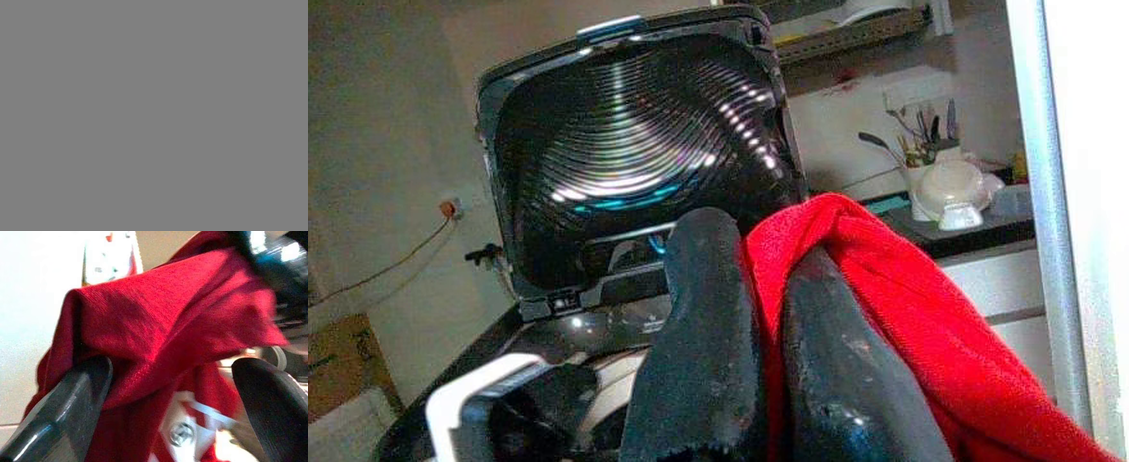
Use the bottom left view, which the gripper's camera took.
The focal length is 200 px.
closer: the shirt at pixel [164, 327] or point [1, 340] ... The shirt at pixel [164, 327]
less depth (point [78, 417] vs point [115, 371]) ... Point [78, 417]
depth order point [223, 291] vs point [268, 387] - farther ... Point [223, 291]
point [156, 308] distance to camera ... 0.083 meters
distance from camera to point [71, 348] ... 0.076 meters
